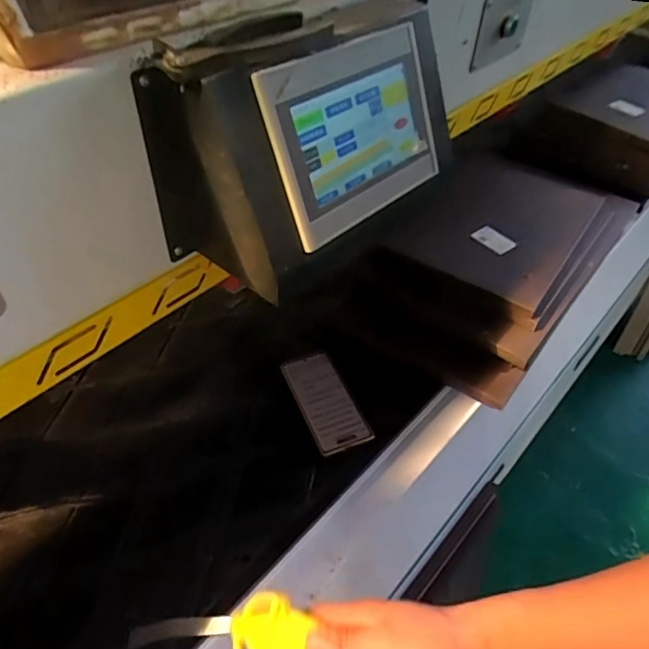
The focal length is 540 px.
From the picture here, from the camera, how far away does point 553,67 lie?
1049mm

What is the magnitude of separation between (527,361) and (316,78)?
0.467 metres

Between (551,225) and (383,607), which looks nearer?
(383,607)

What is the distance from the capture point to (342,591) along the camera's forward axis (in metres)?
0.640

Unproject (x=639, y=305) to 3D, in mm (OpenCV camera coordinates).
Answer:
(1066, -65, 1807)

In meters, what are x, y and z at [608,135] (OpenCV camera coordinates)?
(0.605, -0.402, 1.139)

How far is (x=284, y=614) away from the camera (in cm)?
43.0

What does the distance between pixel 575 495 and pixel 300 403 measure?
1.280 metres

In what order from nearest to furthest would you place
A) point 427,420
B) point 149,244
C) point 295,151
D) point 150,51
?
point 150,51
point 295,151
point 149,244
point 427,420

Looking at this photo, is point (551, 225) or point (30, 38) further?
point (551, 225)

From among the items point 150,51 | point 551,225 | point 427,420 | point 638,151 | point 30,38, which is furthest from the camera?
point 638,151

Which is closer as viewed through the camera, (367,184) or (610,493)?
(367,184)

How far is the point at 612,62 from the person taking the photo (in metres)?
1.537

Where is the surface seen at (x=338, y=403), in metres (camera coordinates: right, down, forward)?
(0.020, 0.110, 0.742)

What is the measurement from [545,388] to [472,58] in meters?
0.706

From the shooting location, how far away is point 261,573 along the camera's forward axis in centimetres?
59.6

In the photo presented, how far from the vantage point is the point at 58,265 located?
0.537m

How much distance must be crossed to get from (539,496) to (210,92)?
1629mm

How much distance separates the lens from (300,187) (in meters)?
0.451

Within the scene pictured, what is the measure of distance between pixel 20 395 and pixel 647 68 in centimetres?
199.7

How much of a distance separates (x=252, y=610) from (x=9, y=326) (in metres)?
0.391

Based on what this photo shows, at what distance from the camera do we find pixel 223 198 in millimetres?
441

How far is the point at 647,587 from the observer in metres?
0.372
